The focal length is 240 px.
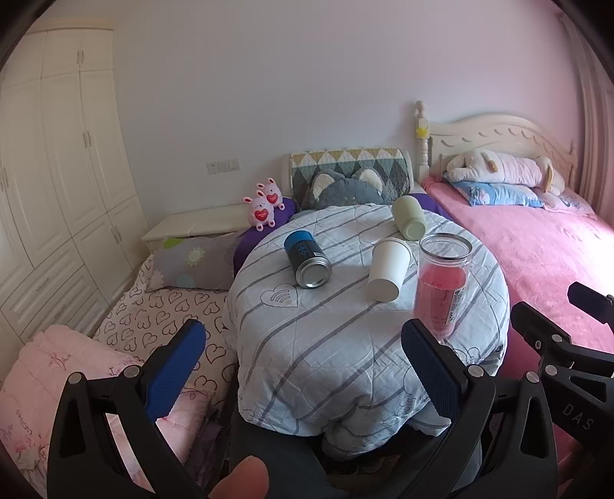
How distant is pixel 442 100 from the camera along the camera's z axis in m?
1.032

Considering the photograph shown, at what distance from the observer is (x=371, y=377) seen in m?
0.253

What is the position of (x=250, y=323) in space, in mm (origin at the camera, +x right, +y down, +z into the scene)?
(-82, 113, 361)

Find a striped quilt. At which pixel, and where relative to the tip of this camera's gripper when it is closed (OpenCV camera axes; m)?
(345,346), offset (0.059, 0.089, 0.163)

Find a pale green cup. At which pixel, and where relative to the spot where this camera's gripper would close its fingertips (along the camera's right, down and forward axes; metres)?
(409, 219), offset (0.234, -0.108, 0.344)

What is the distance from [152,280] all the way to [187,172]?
83.6 cm

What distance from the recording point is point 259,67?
1.101 m

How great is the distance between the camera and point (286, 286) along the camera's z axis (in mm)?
416

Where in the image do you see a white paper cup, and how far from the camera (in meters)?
[386, 275], 0.334 meters

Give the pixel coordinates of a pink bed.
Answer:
(537,261)

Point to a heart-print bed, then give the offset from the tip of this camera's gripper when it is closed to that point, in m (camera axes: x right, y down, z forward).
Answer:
(161, 319), offset (-0.675, 0.285, 0.839)

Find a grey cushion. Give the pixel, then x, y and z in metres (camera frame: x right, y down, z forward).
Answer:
[345,188], at (0.216, -0.314, 1.114)

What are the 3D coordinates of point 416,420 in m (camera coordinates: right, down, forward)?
(0.202, 0.294, 0.301)

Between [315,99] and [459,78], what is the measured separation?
0.959 meters

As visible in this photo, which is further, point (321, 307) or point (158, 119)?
point (158, 119)

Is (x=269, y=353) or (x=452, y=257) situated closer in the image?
(x=452, y=257)

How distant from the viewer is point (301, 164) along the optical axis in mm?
1260

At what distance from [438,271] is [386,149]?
1221 mm

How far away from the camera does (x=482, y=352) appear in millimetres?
240

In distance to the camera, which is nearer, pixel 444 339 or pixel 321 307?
pixel 444 339

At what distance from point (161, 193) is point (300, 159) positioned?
3.947 feet

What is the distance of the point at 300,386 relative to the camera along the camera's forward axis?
29.0 centimetres

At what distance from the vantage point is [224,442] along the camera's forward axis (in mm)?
498
